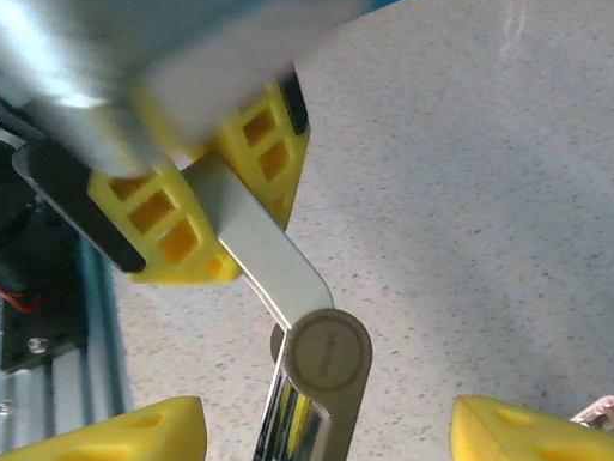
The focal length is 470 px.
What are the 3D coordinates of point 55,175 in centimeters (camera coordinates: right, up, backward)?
(-5.0, 1.1, -9.4)

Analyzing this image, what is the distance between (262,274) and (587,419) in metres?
0.201

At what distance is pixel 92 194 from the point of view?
0.328ft

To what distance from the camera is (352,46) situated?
601 mm

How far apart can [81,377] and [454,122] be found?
405mm

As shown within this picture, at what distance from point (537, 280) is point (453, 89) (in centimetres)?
25.1

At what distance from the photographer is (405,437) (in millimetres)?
287

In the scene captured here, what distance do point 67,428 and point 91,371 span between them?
43mm

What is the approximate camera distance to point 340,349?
12.9 centimetres

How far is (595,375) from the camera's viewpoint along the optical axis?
0.285 meters

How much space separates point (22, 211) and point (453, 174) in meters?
0.364

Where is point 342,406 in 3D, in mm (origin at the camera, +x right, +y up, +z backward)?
(10, -49, -128)

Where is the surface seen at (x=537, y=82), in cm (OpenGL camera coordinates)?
(23.9, 15.3, -47.9)

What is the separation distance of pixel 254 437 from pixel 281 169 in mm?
231

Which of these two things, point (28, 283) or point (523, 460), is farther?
point (28, 283)

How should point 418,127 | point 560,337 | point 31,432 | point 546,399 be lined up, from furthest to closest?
point 418,127 > point 31,432 > point 560,337 > point 546,399

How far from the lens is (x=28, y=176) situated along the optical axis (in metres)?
0.091

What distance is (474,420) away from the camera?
7.8 centimetres

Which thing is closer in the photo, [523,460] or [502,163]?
[523,460]

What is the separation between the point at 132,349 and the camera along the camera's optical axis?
0.372m

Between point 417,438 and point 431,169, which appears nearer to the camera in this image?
point 417,438

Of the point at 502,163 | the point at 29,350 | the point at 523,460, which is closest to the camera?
the point at 523,460

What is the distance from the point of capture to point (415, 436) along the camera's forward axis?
28.5cm
